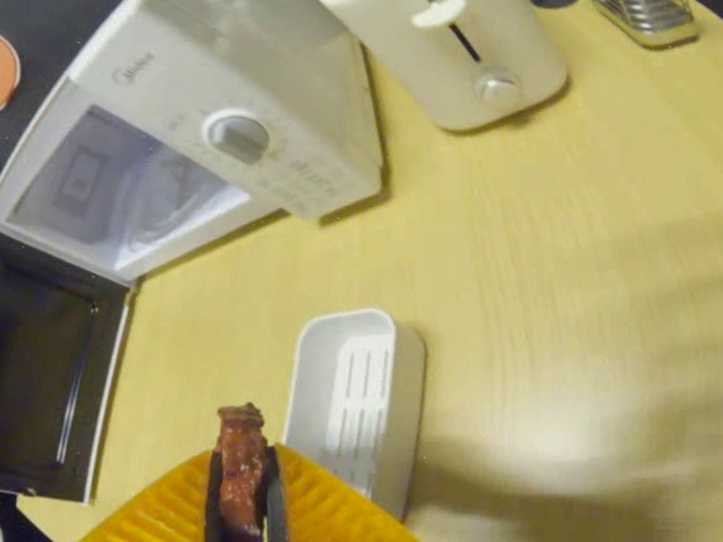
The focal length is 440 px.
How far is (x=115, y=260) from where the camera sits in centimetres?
50.2

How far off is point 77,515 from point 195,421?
29.7 centimetres

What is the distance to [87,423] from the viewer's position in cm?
43.3

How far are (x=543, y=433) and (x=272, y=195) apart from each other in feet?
0.925

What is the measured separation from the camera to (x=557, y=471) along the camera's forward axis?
0.215m

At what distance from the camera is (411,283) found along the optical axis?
1.101 ft

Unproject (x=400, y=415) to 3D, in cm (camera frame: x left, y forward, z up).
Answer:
(-2.7, 23.8, -9.2)

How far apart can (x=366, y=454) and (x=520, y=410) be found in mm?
105

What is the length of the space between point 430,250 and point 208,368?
0.255 metres

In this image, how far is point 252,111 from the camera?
0.265 metres

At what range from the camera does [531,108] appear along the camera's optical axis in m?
0.333

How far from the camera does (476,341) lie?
0.946 ft

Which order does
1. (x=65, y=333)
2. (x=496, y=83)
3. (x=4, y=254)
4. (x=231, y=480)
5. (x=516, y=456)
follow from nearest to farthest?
(x=231, y=480)
(x=516, y=456)
(x=496, y=83)
(x=4, y=254)
(x=65, y=333)

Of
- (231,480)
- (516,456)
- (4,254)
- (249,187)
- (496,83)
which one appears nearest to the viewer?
(231,480)

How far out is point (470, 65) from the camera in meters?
0.274

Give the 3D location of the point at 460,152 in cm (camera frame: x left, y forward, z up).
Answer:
(-9.2, 36.4, 11.5)

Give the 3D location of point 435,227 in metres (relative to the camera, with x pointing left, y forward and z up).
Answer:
(-0.061, 0.346, 0.039)

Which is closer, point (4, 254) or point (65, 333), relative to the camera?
point (4, 254)

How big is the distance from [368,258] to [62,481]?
46.6 centimetres

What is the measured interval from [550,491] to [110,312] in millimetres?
533

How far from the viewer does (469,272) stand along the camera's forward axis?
1.030 feet

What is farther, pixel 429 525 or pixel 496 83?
pixel 496 83
